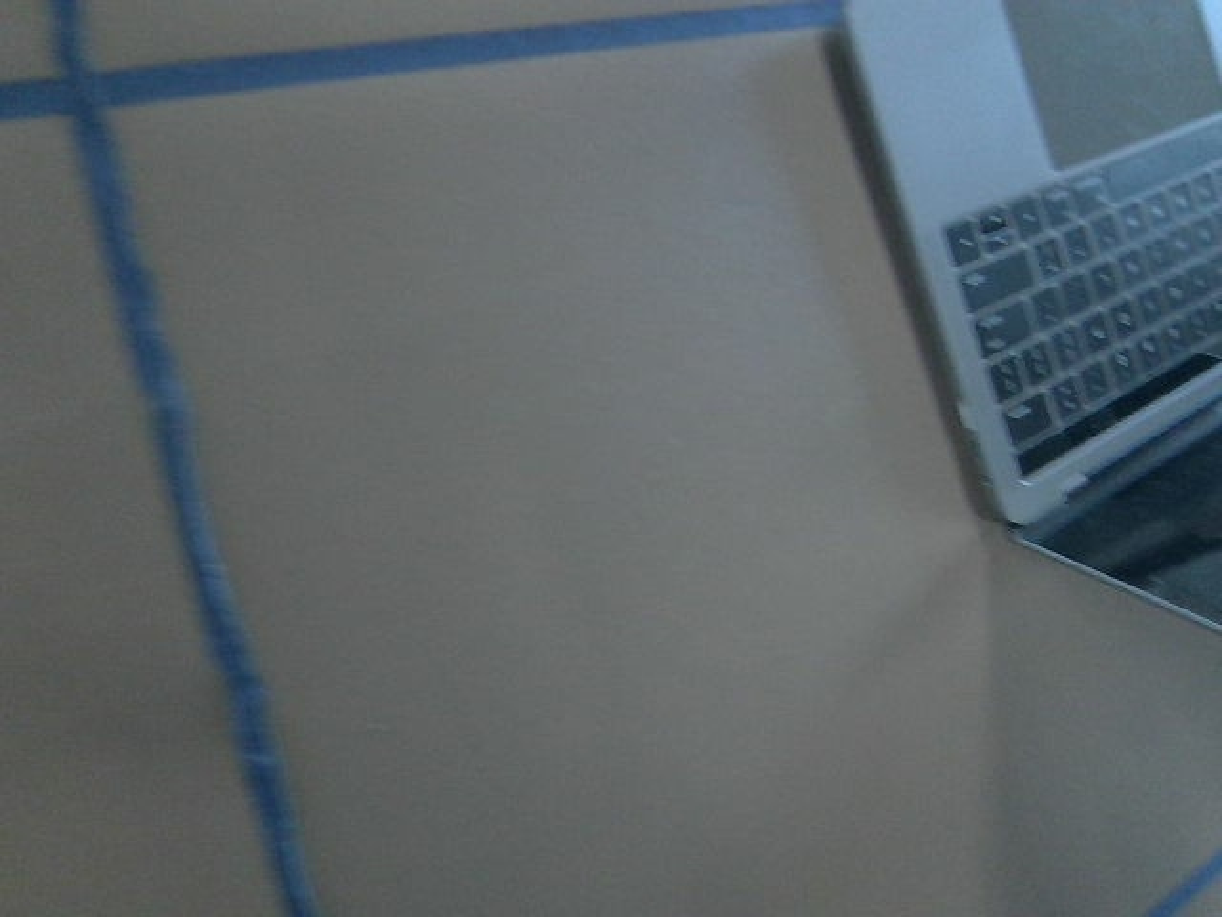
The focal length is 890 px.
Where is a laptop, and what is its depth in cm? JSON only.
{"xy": [1041, 138], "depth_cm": 36.2}
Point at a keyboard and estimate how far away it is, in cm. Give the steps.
Pixel: (1093, 272)
Endpoints: (1076, 176), (1156, 397)
Size in pixels = sqrt((1156 - 1076)**2 + (397 - 176)**2) = 235 px
True size ~ 10.0 cm
Depth = focal length * true size / size in pixels = 890 * 10.0 / 235 = 37.9 cm
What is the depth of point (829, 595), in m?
0.307
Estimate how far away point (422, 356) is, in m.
0.255
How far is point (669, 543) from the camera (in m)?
0.283
